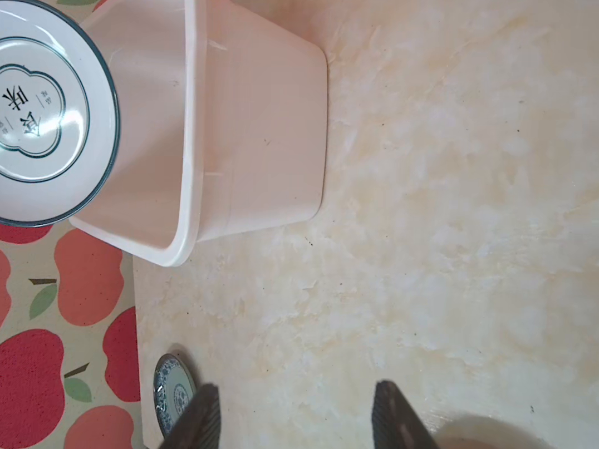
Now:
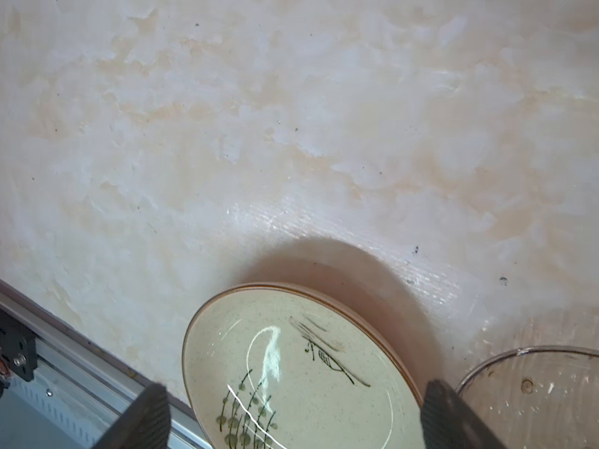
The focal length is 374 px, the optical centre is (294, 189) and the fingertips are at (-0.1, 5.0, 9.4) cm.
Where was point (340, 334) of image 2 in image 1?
out of view
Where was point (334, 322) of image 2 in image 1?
out of view
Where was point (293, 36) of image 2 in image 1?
[396, 277]
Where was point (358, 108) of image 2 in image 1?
[448, 311]
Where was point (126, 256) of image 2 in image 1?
out of view
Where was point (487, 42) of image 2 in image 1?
[506, 254]
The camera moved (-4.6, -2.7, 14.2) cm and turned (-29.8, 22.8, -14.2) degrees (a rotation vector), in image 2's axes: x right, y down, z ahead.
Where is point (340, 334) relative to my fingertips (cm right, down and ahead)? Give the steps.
Match in image 1: out of view, so can't triangulate
Depth ≈ 23.8 cm
Right of the camera ≈ 3.0 cm
Down from the camera ≈ 8.6 cm
Offset = (right, down, depth) - fingertips = (3.0, 8.6, 23.8) - (-0.1, 5.0, 9.4) = (3.1, 3.6, 14.4) cm
Between the fingers? no
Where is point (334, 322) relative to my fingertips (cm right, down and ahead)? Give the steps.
Match in image 1: out of view, so can't triangulate
Depth ≈ 23.6 cm
Right of the camera ≈ 2.6 cm
Down from the camera ≈ 7.9 cm
Offset = (right, down, depth) - fingertips = (2.6, 7.9, 23.6) - (-0.1, 5.0, 9.4) = (2.7, 2.9, 14.2) cm
Between the fingers? no
